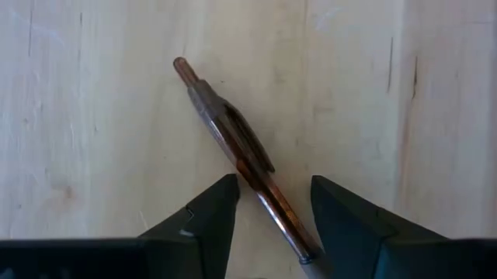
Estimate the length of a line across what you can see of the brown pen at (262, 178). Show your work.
Actual span ≈ 9.6 cm
Edges: (182, 57), (312, 253)
Span in pixels = √((312 - 182)² + (253 - 57)²) = 235 px
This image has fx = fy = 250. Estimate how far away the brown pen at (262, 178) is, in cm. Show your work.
Distance from the camera = focal length × actual span / span in pixels = 250 × 9.6 / 235 = 10.2 cm
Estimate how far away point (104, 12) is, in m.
0.103
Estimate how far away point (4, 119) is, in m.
0.101
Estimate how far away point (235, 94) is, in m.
0.105
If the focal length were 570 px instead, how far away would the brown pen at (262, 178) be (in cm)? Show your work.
Distance from the camera = focal length × actual span / span in pixels = 570 × 9.6 / 235 = 23.3 cm
